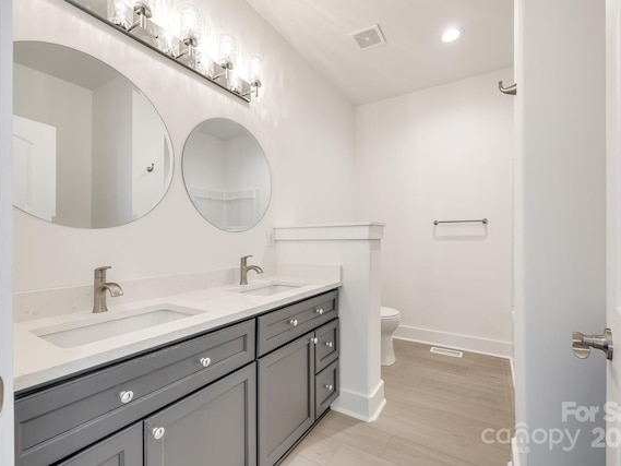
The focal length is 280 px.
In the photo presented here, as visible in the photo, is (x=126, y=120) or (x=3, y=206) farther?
(x=126, y=120)

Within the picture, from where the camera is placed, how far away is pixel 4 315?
42 centimetres

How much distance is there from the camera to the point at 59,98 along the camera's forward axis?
3.90 feet

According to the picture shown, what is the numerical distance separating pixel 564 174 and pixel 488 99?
7.59 feet

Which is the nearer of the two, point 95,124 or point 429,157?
point 95,124

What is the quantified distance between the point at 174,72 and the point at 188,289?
1.19 meters

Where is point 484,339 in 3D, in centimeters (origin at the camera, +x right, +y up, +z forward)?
(174, -107, 271)

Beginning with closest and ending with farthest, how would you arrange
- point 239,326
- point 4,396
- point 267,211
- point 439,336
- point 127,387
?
point 4,396 < point 127,387 < point 239,326 < point 267,211 < point 439,336

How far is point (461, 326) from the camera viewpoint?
2.83 metres

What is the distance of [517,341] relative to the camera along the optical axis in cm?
110

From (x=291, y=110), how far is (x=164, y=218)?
1.51 metres

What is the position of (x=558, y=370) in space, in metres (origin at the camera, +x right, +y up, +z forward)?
(0.87, -0.48, 0.94)

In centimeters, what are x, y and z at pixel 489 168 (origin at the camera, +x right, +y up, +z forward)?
(180, 65, 270)

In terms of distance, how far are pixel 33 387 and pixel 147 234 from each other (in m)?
0.85

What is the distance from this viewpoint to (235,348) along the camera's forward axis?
1159mm

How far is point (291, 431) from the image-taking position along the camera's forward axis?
4.80ft

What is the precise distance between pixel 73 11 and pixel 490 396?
10.6 feet

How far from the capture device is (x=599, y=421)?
0.90 meters

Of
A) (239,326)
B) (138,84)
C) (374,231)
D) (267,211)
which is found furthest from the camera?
(267,211)

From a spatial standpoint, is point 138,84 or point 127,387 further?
point 138,84

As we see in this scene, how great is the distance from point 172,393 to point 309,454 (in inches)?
38.2

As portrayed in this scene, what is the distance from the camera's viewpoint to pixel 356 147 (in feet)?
11.5

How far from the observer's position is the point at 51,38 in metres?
1.16
